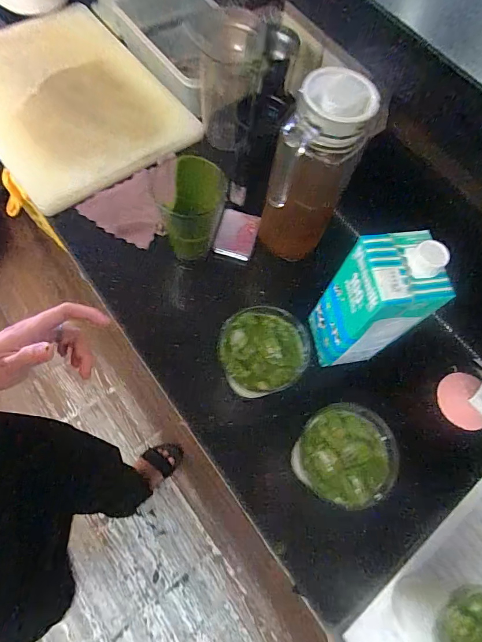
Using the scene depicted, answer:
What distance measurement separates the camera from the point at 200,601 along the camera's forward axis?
1137mm

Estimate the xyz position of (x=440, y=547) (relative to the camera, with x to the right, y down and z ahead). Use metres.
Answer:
(0.235, 0.266, 0.447)

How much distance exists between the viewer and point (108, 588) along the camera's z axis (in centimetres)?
112.3

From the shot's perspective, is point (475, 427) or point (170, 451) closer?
point (475, 427)

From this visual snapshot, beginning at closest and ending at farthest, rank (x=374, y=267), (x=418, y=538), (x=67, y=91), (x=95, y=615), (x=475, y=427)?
(x=374, y=267) < (x=418, y=538) < (x=475, y=427) < (x=67, y=91) < (x=95, y=615)

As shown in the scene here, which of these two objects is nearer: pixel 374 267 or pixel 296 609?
pixel 374 267

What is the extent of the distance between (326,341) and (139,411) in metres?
0.98

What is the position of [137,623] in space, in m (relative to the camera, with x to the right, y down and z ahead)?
(-0.298, 0.876, 1.099)

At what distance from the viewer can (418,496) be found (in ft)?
1.60

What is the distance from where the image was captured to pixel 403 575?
16.84 inches

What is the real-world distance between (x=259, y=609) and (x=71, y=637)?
0.54 m

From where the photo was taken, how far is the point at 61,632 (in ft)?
3.52

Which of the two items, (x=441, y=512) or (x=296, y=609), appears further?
(x=296, y=609)

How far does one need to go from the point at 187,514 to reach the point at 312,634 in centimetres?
48.7

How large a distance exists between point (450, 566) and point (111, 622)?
107.6 cm

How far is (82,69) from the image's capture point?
0.68m

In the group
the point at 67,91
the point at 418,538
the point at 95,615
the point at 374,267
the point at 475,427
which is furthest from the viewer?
the point at 95,615

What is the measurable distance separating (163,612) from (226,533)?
0.27 meters

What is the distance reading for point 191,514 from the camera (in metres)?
1.21

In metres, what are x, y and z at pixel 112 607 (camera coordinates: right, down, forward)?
(-0.376, 0.837, 1.111)

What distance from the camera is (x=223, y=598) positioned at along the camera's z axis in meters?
1.15

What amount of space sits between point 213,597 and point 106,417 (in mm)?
651

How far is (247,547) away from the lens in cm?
118.3
